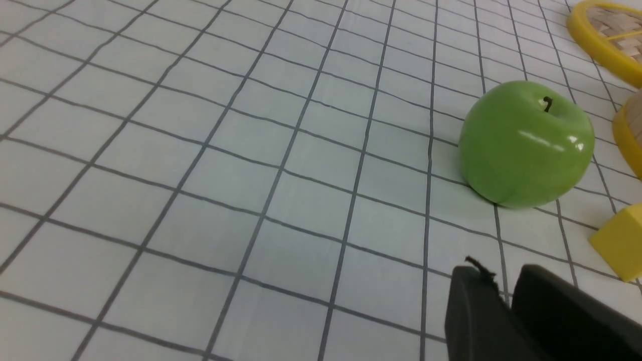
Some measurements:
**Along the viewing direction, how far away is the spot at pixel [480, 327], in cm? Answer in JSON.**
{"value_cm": 8.9}

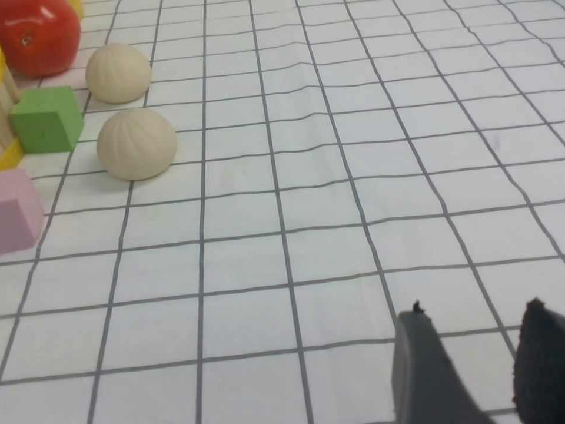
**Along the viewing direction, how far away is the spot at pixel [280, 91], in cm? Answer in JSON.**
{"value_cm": 43.3}

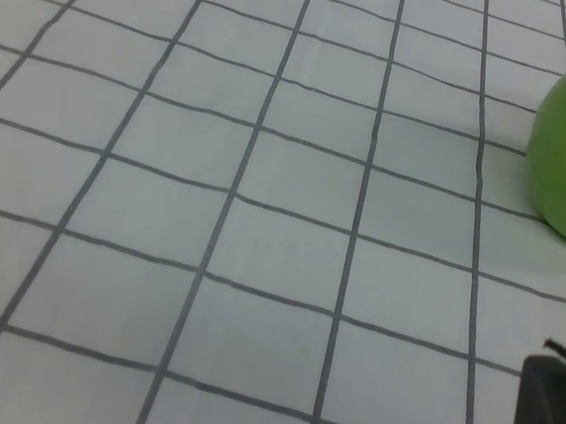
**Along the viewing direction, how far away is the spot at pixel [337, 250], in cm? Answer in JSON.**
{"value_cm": 27.8}

